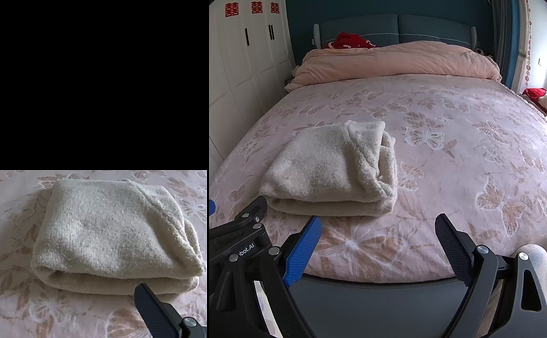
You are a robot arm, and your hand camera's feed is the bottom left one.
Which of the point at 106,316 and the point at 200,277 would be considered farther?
the point at 200,277

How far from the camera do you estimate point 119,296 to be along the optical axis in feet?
0.833

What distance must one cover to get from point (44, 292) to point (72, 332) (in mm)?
71

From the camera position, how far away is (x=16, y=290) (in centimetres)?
23.8

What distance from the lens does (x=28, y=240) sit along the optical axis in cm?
29.7

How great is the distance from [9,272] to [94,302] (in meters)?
0.141

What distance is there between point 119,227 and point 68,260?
8.6 cm

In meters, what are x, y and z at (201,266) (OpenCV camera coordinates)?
(0.134, 0.019, 0.217)

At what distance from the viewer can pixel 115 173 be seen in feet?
1.585

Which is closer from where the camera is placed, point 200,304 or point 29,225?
point 200,304

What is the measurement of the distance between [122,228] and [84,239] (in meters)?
0.059

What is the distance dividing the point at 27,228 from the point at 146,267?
226mm

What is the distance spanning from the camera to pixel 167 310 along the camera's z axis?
0.089 metres

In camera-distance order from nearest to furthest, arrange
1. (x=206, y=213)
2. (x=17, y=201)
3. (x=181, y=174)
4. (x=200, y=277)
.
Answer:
(x=200, y=277), (x=17, y=201), (x=206, y=213), (x=181, y=174)

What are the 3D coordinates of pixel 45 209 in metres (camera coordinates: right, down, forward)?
(-0.121, -0.094, 0.354)

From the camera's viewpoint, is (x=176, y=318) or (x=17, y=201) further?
(x=17, y=201)

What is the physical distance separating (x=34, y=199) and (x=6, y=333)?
0.295 metres

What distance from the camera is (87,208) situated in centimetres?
26.1

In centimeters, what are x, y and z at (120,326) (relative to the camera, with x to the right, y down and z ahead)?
(2.8, 9.9, 23.1)

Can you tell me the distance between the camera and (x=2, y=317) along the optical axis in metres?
0.213

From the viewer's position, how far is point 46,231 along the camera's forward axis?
221 mm

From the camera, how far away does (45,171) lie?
46.0 cm

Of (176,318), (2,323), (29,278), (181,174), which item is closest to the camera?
(176,318)
